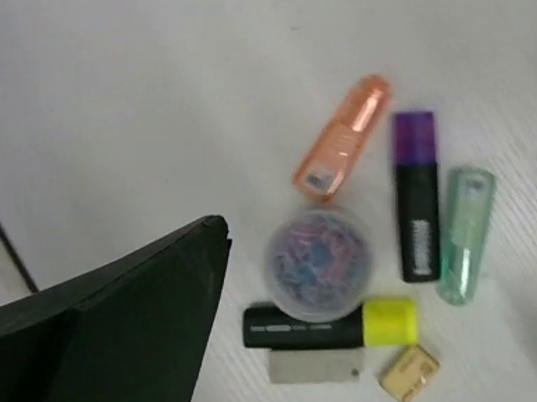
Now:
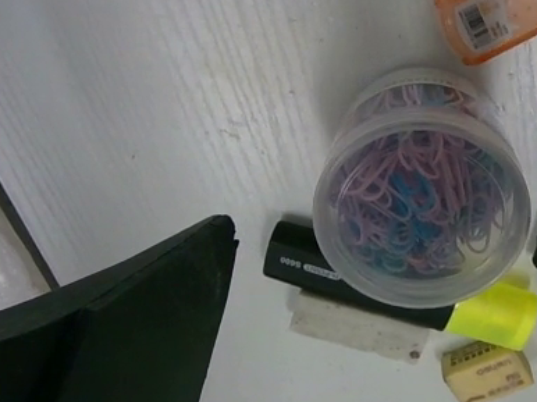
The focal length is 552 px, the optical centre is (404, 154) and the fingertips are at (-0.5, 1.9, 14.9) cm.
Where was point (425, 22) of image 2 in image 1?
[293, 192]
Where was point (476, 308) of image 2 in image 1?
[378, 322]
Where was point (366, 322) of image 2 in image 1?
[317, 358]
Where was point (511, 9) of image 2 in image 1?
[327, 166]
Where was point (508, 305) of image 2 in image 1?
[396, 313]
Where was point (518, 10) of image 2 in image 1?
[330, 164]
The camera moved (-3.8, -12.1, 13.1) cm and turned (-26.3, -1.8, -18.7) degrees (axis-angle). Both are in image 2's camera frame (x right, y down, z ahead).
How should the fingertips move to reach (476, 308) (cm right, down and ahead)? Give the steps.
In image 1: (378, 322)
Lens distortion: small
With the camera's turn undone = (378, 322) rotated by (26.3, 1.8, 18.7) degrees = (386, 53)
Shift in y = 53 - 308 = -255 px
Pixels from centre = 53 - 154 = -101 px
Depth = (focal length × move down - pixels from centre × move ahead) / shift = (552 × (-12.1) - (-101) × 13.1) / (-255) = (-6679.2 - (-1323.1)) / (-255) = -5356.1 / (-255) = 21.0 cm
Right of the camera = (x - centre x) × depth / focal length = (476 - 404) × 21.0 / 552 = 2.7 cm
Down from the camera = (y - centre y) × depth / focal length = (308 - 154) × 21.0 / 552 = 5.9 cm
From the fingertips = (right, down, depth) - fingertips = (2.7, 5.9, 21.0) - (-0.5, 1.9, 14.9) = (3.2, 4.0, 6.1) cm
If I closed now, would that point be between the fingertips? no
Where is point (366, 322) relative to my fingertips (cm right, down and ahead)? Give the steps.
In image 1: (317, 358)
Lens distortion: small
With the camera's turn undone = (317, 358) rotated by (26.3, 1.8, 18.7) degrees = (321, 66)
Shift in y = 66 - 322 = -256 px
Pixels from centre = 66 - 154 = -88 px
Depth = (focal length × move down - pixels from centre × move ahead) / shift = (552 × (-12.1) - (-88) × 13.1) / (-256) = (-6679.2 - (-1152.8)) / (-256) = -5526.4 / (-256) = 21.6 cm
Right of the camera = (x - centre x) × depth / focal length = (366 - 404) × 21.6 / 552 = -1.5 cm
Down from the camera = (y - centre y) × depth / focal length = (322 - 154) × 21.6 / 552 = 6.6 cm
From the fingertips = (right, down, depth) - fingertips = (-1.5, 6.6, 21.6) - (-0.5, 1.9, 14.9) = (-1.0, 4.7, 6.7) cm
If I closed now, would that point be between the fingertips? no
